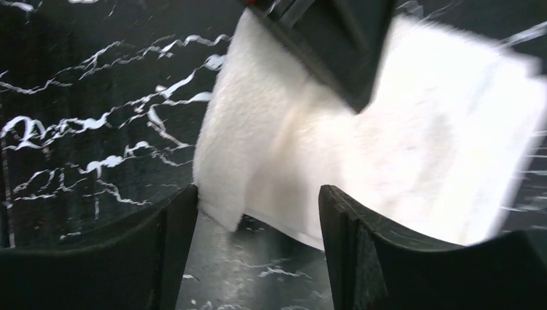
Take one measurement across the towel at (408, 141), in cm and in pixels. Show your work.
Real span ≈ 20.1 cm
Edge pixels: (210, 101), (523, 165)
Span in the image = √((523 − 210)² + (165 − 101)²) = 319 px
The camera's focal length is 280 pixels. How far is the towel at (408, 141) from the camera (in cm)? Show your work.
Distance = focal length × real span ÷ span in the image = 280 × 20.1 ÷ 319 = 17.6 cm
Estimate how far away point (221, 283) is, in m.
0.199
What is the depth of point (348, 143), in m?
0.183
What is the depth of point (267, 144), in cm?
17.8
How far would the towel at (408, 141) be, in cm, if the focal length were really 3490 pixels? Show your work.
Distance = focal length × real span ÷ span in the image = 3490 × 20.1 ÷ 319 = 219.9 cm
